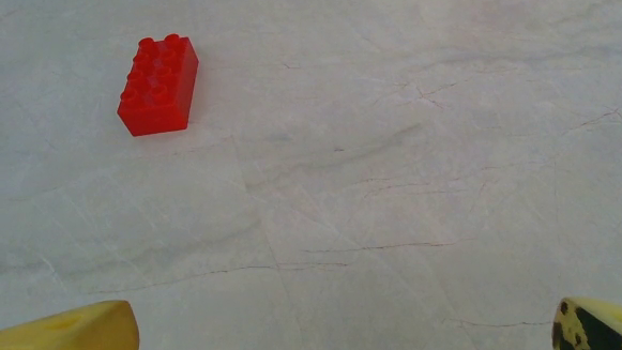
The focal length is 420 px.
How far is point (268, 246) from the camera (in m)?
0.186
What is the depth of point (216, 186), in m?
0.210
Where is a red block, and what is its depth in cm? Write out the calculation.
Pixel: (161, 81)
Edges: (127, 80), (191, 91)
Apparent size = √((191 − 127)² + (91 − 80)²) = 65 px
Physical size ≈ 3.5 cm
Depth = focal length × physical size ÷ apparent size = 420 × 3.5 ÷ 65 = 22.6 cm
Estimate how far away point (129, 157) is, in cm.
22.8
